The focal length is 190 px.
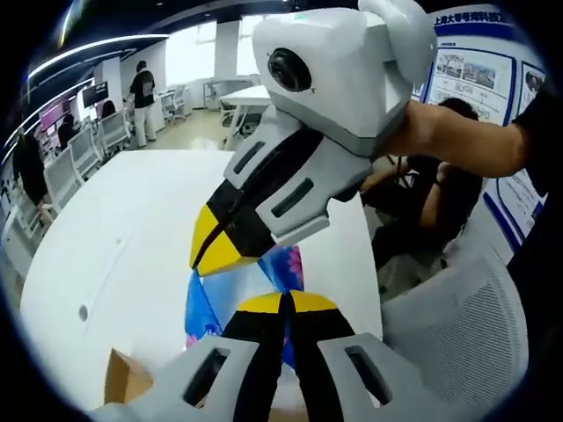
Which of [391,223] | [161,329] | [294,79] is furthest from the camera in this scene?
[391,223]

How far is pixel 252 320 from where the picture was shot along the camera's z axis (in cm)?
7.0

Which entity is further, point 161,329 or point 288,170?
point 161,329

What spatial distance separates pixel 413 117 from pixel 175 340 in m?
0.393

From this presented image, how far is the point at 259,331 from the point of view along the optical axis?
0.063 m

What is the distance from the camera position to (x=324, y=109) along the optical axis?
7.3 centimetres

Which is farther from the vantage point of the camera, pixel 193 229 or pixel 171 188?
pixel 171 188

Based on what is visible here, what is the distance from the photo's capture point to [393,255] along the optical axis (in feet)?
2.351

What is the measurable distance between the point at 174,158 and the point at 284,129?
682 mm

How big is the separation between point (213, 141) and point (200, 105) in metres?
2.492

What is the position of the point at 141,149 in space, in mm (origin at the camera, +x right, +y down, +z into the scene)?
(-2738, -1112, 2525)

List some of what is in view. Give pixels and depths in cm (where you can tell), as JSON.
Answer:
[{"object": "seated person", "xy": [440, 189], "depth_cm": 55.4}, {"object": "mesh chair", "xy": [457, 325]}, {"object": "soft cloth", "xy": [288, 265]}, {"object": "white table", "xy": [132, 237], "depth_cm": 32.8}]

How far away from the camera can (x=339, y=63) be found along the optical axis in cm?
4.9

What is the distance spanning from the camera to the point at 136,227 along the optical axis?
0.352m

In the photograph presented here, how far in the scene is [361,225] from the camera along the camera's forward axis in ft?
1.391

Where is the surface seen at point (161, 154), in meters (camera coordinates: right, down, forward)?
(-0.539, -0.232, 0.633)

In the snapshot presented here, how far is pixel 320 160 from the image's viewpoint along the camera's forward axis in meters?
0.094

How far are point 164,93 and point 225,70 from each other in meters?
1.661
